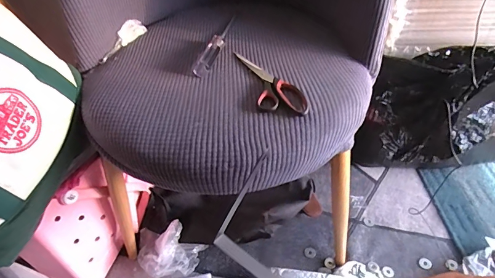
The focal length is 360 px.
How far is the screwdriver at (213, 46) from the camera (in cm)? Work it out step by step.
Edge pixels: (235, 16), (194, 75)
Real span parallel to the image plane ≈ 13.3 cm
Apparent span = √((235 − 194)² + (75 − 16)²) = 72 px
Depth = focal length × real span ÷ apparent span = 360 × 13.3 ÷ 72 = 66.5 cm
